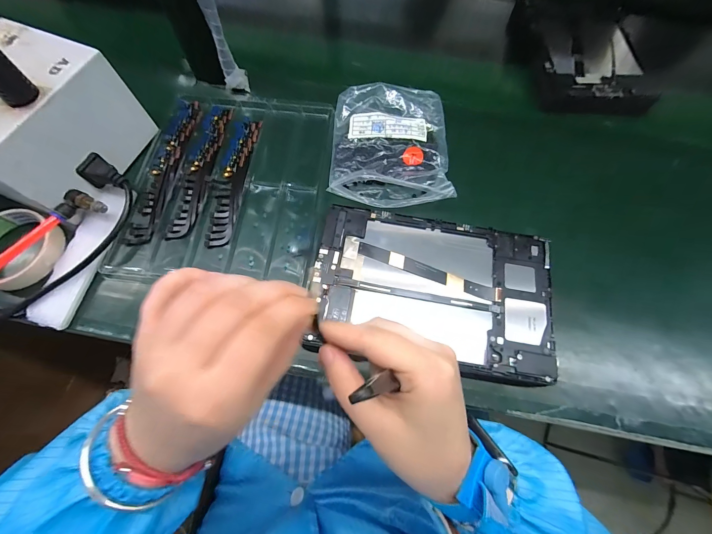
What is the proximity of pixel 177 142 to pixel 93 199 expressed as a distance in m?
0.118

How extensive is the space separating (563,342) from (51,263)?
0.546 m

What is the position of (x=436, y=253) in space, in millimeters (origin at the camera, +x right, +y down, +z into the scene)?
(85, -14, 314)

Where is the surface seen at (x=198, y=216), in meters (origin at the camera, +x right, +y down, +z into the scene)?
(-0.180, -0.057, 0.342)

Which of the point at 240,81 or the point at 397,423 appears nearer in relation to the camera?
the point at 397,423

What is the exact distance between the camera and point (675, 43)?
1222 millimetres

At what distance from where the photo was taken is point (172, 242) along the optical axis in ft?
1.093

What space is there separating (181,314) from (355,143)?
31.0cm

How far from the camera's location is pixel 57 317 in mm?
299

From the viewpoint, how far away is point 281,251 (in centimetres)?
33.5

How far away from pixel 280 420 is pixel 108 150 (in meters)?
0.406

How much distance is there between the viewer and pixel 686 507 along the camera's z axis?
847 mm

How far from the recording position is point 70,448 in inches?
6.61

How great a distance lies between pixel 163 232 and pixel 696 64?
1.912 m

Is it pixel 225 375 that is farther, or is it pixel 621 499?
pixel 621 499

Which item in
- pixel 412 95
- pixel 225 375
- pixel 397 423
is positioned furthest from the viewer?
pixel 412 95

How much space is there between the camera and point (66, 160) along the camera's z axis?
30.6cm

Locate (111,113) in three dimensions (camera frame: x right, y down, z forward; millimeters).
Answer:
(-269, -169, 331)

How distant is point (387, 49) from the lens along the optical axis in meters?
0.952

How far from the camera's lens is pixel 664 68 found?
1275mm

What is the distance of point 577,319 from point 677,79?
163.1cm

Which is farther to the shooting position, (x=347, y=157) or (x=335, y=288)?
(x=347, y=157)

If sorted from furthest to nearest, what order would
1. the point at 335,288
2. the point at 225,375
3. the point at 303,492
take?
the point at 303,492 > the point at 335,288 > the point at 225,375
